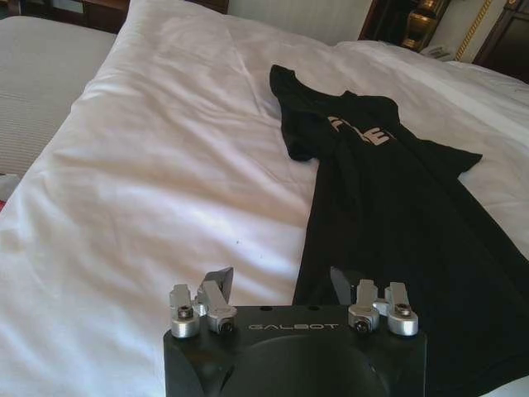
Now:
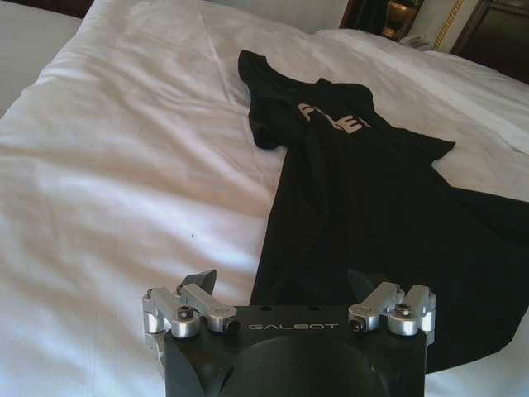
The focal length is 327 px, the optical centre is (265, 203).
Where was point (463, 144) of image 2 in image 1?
[490, 156]
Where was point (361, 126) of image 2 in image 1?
[388, 138]
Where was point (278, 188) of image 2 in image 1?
[314, 199]
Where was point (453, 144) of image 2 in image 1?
[480, 156]
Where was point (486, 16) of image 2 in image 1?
[510, 25]
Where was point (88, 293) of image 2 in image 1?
[150, 293]
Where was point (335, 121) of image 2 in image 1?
[363, 134]
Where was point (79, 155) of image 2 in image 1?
[131, 166]
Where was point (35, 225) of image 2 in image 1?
[100, 230]
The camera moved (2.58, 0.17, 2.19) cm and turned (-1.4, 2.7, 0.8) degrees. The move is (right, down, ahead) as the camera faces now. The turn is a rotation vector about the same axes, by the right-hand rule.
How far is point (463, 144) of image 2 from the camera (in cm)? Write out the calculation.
In image 1: (490, 156)
Lens distortion: small
With the camera's turn undone = (490, 156) rotated by (1.4, -2.7, -0.8) degrees = (468, 146)
Shift in x = 468 - 463 = 5 px, too small to triangulate
Depth by eye ≈ 72.9 cm
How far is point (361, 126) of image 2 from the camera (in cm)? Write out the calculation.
In image 1: (388, 138)
Lens distortion: small
With the camera's turn undone = (388, 138) rotated by (1.4, -2.7, -0.8) degrees = (370, 129)
Shift in x = 370 - 361 = 9 px, too small to triangulate
Depth by eye ≈ 63.4 cm
